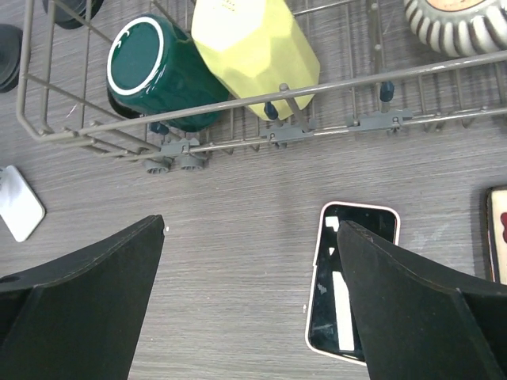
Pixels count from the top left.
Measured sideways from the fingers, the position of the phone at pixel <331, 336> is 8 centimeters to the right.
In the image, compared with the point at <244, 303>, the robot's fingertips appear higher.
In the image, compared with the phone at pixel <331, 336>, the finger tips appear higher.
